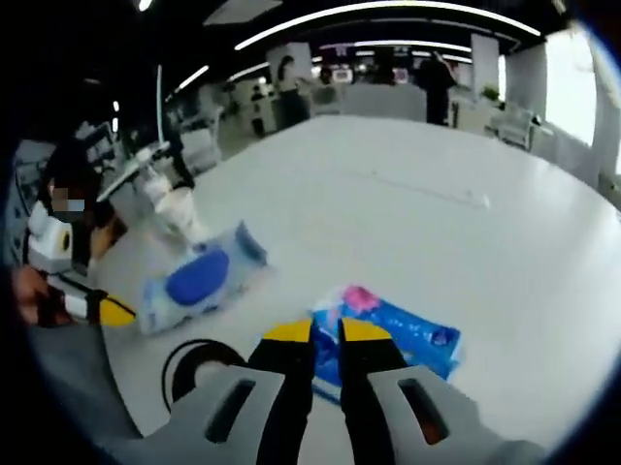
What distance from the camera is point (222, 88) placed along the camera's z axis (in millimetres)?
3299

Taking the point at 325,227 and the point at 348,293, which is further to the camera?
the point at 325,227

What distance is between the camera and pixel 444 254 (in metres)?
0.223

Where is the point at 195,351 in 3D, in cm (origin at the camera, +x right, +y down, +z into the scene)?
(-12.7, 12.7, 15.4)

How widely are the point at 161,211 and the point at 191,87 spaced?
15.518 ft

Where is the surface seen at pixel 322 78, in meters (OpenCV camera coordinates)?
(0.047, -2.048, 2.287)

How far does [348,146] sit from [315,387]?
0.553 metres

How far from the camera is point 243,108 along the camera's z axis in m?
3.551

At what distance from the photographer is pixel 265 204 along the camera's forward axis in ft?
1.193

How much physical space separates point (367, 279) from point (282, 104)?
11.778 ft

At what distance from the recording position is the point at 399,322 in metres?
0.168

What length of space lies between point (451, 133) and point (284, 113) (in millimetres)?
3163

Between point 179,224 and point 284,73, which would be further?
point 284,73

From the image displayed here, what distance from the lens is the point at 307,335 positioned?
0.272ft

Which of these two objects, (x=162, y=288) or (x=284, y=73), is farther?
(x=284, y=73)

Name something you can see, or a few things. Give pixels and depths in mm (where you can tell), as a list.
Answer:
- cup (179, 207): 266 mm
- cable coil (191, 371)
- wipes pack (198, 277): 237 mm
- tissue pack (398, 333): 157 mm

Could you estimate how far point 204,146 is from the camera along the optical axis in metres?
1.607

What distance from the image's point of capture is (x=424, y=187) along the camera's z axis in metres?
0.341
